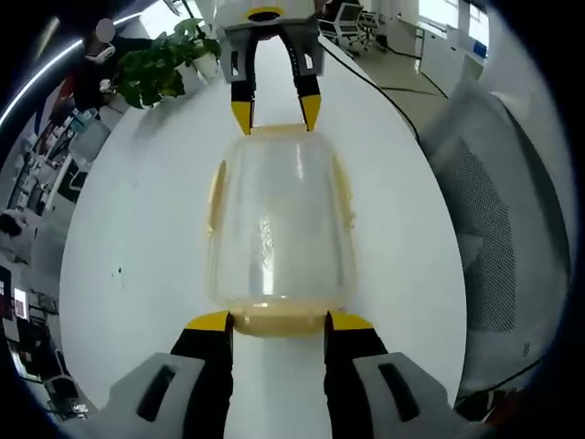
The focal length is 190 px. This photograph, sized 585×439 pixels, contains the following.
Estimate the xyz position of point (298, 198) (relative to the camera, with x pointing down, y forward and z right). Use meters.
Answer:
(-0.027, 0.217, 0.011)

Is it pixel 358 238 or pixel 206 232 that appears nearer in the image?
pixel 358 238

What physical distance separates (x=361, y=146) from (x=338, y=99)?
0.150 metres

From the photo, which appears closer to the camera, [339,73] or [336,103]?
[336,103]

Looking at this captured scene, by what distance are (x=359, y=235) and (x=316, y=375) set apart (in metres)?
0.179

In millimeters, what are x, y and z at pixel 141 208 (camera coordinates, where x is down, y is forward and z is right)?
(-30, 333, -321)

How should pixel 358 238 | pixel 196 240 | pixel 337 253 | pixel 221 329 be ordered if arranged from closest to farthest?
pixel 221 329 → pixel 337 253 → pixel 358 238 → pixel 196 240

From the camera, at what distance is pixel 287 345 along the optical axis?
0.192m

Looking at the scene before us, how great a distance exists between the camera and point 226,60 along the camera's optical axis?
0.424 feet

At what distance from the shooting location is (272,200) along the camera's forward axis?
216 mm

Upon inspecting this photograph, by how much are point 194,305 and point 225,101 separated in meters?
0.477

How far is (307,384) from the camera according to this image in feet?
0.549

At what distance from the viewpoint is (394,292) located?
193mm

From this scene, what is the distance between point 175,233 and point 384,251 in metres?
0.312

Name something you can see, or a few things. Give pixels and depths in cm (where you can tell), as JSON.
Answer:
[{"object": "grey mesh chair", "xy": [503, 210]}, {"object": "white table", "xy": [128, 210], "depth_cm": 34.3}, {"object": "black cable", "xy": [378, 89]}, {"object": "potted green plant", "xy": [155, 64]}, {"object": "clear plastic container", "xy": [279, 219]}]

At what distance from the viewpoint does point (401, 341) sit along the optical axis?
16.6 cm

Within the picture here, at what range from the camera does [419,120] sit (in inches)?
50.55

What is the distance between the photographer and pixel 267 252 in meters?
0.194
